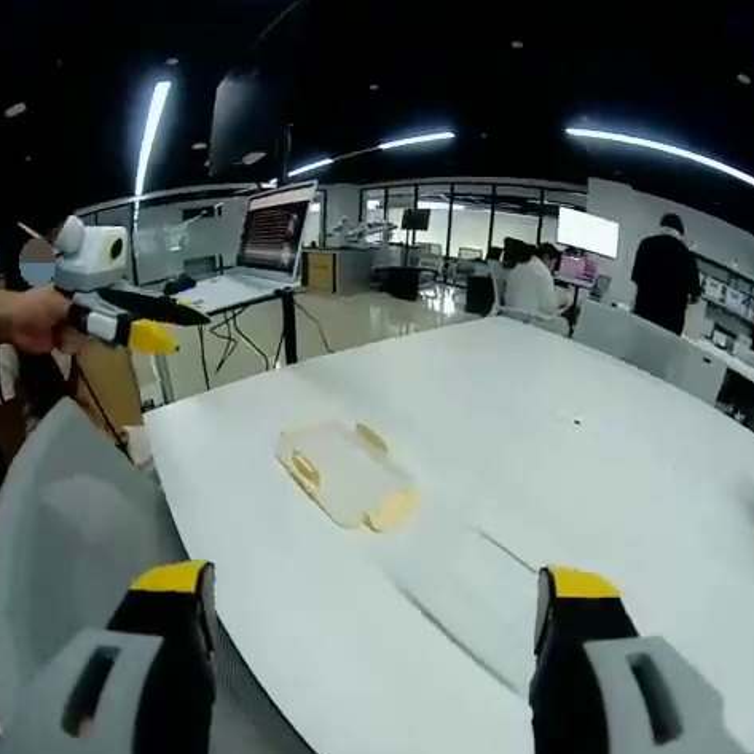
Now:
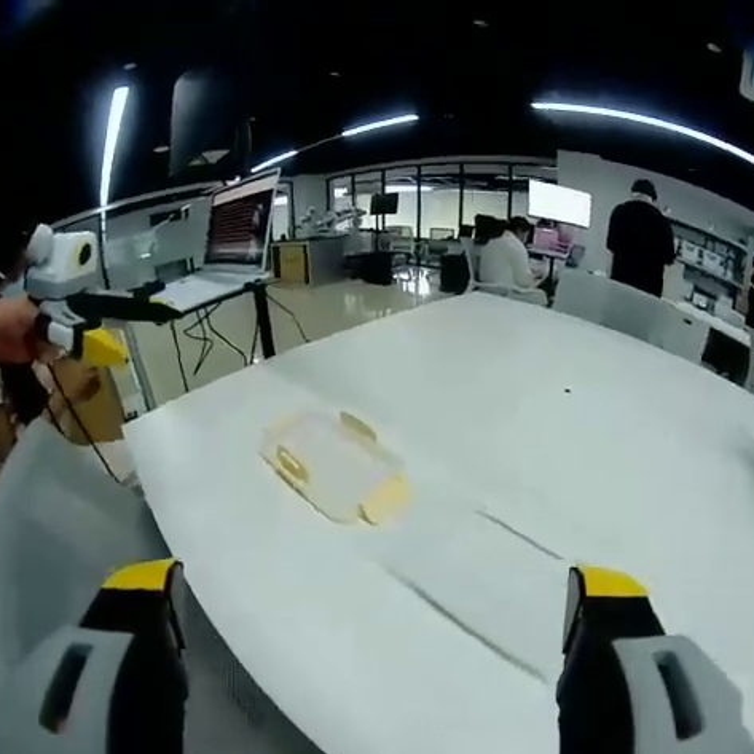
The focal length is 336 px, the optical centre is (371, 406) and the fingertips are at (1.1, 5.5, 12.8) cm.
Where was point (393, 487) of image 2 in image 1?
[400, 498]
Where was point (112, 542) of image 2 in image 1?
[125, 528]
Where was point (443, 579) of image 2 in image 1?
[438, 590]
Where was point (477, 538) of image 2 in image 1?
[474, 555]
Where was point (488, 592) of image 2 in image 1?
[478, 607]
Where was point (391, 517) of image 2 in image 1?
[395, 527]
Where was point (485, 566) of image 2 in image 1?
[478, 582]
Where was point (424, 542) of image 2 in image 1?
[424, 554]
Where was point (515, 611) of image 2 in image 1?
[502, 627]
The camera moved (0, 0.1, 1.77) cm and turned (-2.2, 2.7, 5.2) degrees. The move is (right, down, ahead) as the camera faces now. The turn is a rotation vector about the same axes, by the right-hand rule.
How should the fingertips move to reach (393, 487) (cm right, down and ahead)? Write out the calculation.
Same point in image 1: (400, 498)
Lens distortion: small
Without the rotation = (400, 498) rotated by (2.2, -2.7, -5.2) degrees = (391, 482)
Shift in y = 482 − 487 = -5 px, too small to triangulate
Depth by eye ≈ 34.9 cm
Right of the camera = (x − centre x) × depth / focal length = (393 − 371) × 34.9 / 336 = 2.3 cm
Down from the camera = (y − centre y) × depth / focal length = (487 − 406) × 34.9 / 336 = 8.4 cm
Offset = (right, down, depth) − fingertips = (2.3, 8.4, 34.9) − (1.1, 5.5, 12.8) = (1.2, 2.9, 22.1) cm
Between the fingers? no
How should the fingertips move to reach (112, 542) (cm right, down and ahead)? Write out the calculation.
Same point in image 1: (125, 528)
Lens distortion: too large to triangulate
Depth by eye ≈ 21.5 cm
Right of the camera ≈ -23.2 cm
Down from the camera ≈ 12.1 cm
Offset = (right, down, depth) − fingertips = (-23.2, 12.1, 21.5) − (1.1, 5.5, 12.8) = (-24.3, 6.6, 8.7) cm
Between the fingers? no
